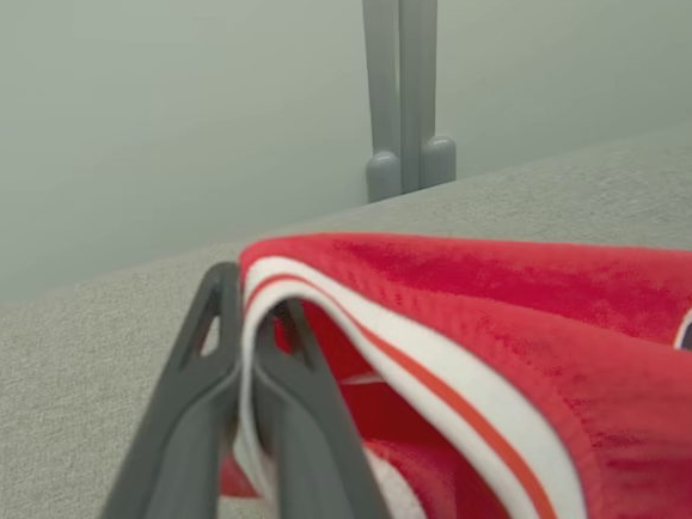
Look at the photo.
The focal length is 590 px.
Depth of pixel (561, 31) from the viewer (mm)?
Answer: 682 mm
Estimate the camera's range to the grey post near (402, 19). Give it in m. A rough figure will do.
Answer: 0.61 m
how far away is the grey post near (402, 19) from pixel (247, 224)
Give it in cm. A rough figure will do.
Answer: 27 cm
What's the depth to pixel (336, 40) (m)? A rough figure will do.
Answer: 0.60 m
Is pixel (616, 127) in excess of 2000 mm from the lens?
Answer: no
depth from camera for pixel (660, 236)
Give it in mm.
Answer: 324 mm
